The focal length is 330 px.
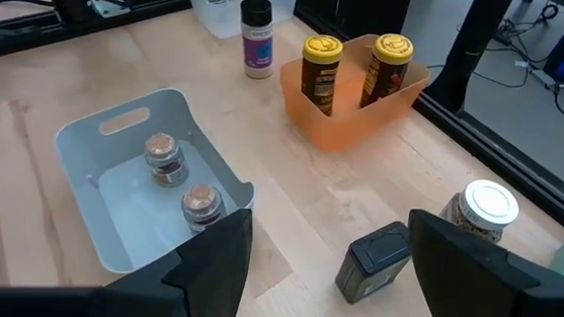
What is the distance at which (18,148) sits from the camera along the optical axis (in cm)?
43.3

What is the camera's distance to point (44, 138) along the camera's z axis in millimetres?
444

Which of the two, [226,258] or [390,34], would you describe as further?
[390,34]

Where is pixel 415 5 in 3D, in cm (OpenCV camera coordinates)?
(105.0, -119.8, 252.1)

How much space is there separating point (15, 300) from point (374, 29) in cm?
209.5

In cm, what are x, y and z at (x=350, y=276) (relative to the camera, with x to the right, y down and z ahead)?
(6.1, 10.4, 28.3)

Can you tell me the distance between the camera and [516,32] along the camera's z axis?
2.290 metres

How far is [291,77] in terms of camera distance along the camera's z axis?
0.448m

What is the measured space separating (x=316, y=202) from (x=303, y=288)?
0.103 m

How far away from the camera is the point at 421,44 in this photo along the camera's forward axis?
2.168m

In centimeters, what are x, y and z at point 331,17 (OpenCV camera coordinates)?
(25.6, -72.0, 167.5)

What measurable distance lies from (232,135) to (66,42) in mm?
373

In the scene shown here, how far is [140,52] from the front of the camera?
1.884 ft

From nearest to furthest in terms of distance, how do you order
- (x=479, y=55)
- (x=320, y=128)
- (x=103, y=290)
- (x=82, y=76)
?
(x=103, y=290)
(x=320, y=128)
(x=82, y=76)
(x=479, y=55)

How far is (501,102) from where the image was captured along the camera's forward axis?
1801 mm

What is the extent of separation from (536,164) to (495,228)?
1.635m

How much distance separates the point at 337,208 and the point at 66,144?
29.9cm

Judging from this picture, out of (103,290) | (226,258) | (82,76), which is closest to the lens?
(103,290)

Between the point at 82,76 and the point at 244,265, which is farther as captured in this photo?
the point at 82,76

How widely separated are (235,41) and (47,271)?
0.449 m

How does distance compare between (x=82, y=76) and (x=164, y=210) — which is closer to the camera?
(x=164, y=210)

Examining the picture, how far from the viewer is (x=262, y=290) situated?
32.4 centimetres

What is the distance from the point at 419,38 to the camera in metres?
2.213
